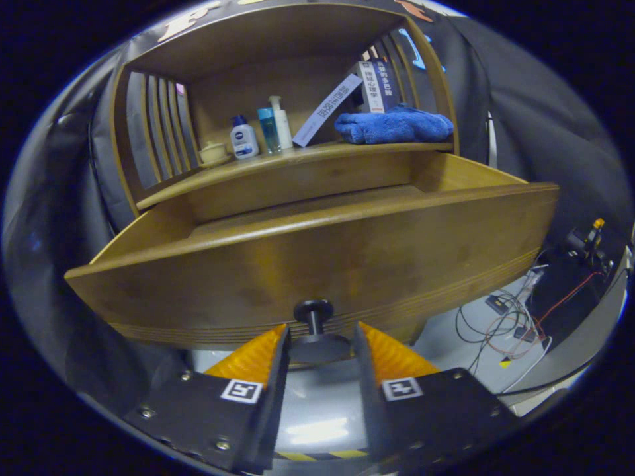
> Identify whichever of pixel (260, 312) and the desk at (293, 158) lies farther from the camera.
The desk at (293, 158).
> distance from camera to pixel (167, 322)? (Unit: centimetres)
14.7 cm.
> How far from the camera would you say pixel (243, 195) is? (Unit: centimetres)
40.7 cm.
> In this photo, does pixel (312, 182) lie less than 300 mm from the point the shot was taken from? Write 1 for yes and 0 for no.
0
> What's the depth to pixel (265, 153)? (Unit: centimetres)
49.5 cm.
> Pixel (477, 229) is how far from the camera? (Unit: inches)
4.9 in.
